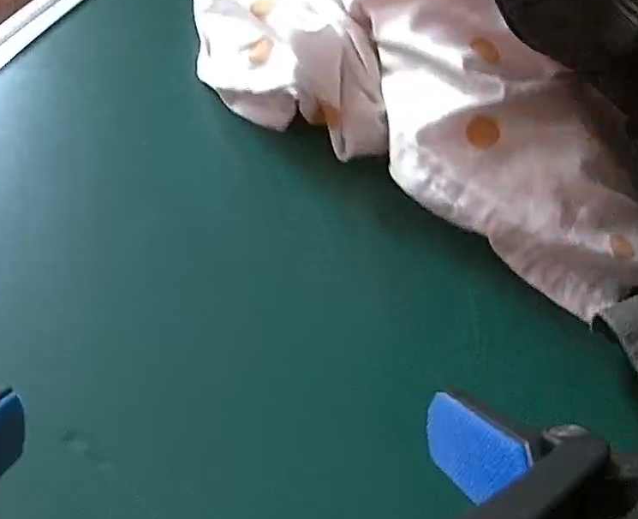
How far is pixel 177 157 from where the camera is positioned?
26.0cm

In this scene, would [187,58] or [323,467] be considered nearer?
[323,467]

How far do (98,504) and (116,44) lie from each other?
21.6cm

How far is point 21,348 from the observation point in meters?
0.202

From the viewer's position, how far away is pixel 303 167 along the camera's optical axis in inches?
10.57

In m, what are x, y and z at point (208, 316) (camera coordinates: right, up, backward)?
(-0.039, -0.020, -0.223)

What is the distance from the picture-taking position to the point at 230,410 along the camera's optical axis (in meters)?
0.207

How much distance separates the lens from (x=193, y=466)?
194mm

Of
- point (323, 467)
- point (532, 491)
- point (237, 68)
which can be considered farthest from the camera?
point (237, 68)

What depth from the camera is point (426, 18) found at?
0.768 ft

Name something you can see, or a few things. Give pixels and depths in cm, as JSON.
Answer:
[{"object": "white dotted garment", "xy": [436, 73], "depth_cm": 24.1}, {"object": "green tabletop", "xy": [93, 244], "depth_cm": 23.0}]

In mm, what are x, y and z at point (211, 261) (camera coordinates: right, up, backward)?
(-40, -1, -235)

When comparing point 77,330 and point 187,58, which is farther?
point 187,58

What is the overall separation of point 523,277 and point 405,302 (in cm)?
5.6

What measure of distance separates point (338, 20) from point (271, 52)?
0.031 metres

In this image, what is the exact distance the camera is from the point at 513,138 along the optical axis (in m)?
0.247

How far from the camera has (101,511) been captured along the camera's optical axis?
7.08 inches

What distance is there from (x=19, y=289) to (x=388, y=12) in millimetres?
176
